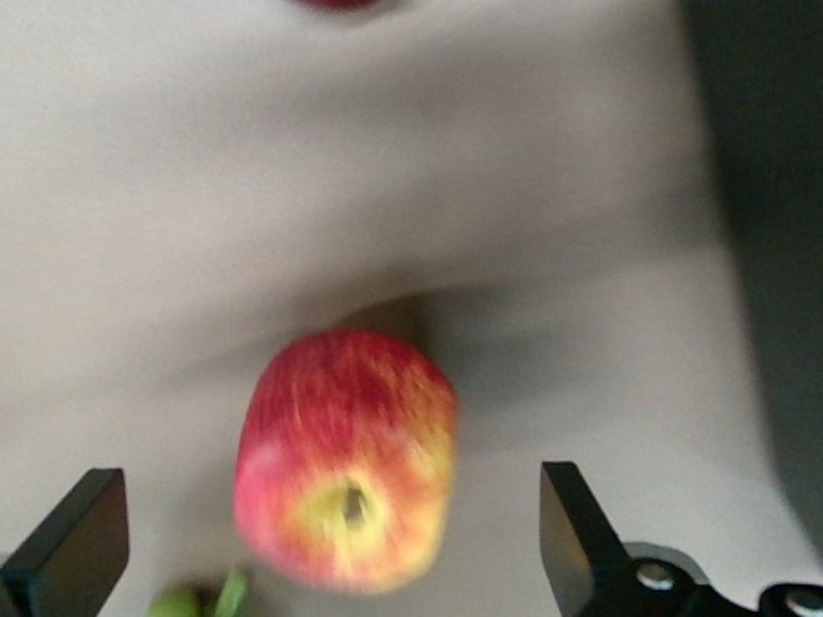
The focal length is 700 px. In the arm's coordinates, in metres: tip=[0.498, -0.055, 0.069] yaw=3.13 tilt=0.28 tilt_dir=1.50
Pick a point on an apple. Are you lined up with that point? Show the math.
Apple: at (350, 424)
Going straight down, the gripper lands at: (346, 397)
Error right in the image ≈ 0.001 m
Error up in the image ≈ -0.004 m
Image right, in the arm's axes = (cos(yaw), sin(yaw)) = (cos(3.13), sin(3.13)) = (-1.000, 0.012)
Image up, in the arm's axes = (-sin(yaw), cos(yaw)) = (-0.012, -1.000)
Move = error right × image right + error up × image up = 0.001 × (-1.000, 0.012) + (-0.004) × (-0.012, -1.000) = (-0.001, 0.004) m
Target = tip + move = (0.498, -0.055) + (-0.001, 0.004) = (0.497, -0.051) m
Length of the move = √((-0.001)² + 0.004²) = 0.004 m
Lined up (within 0.02 m)? 0.004 < 0.02, so yes
